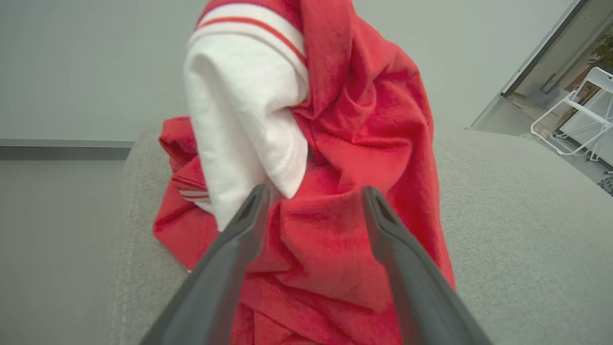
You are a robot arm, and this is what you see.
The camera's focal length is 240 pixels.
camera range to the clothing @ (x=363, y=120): 123mm
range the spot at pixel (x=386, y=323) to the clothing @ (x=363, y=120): 113mm
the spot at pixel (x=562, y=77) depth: 3045mm
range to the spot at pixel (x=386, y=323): 130mm
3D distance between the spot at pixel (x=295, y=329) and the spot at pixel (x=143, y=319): 97mm
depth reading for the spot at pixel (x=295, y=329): 128mm
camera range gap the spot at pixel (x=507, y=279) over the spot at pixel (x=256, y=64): 123mm
